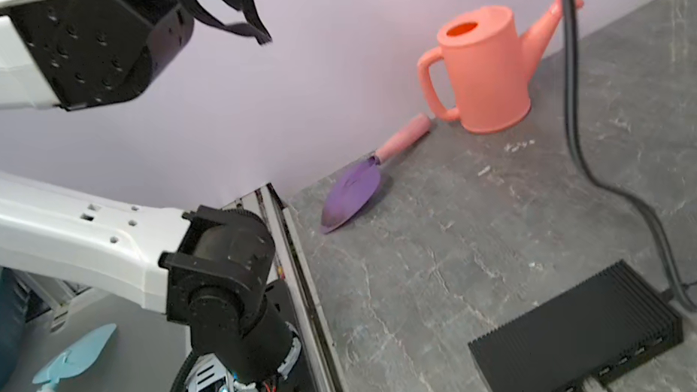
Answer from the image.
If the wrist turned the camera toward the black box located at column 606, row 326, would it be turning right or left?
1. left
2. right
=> 2. right
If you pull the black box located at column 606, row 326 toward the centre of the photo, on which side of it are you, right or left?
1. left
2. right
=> 1. left
